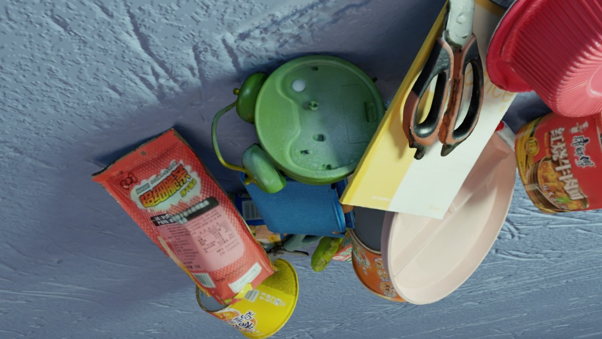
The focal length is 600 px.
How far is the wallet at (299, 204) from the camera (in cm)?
63.9
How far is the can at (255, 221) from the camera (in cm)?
80.9
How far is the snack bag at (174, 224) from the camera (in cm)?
68.3
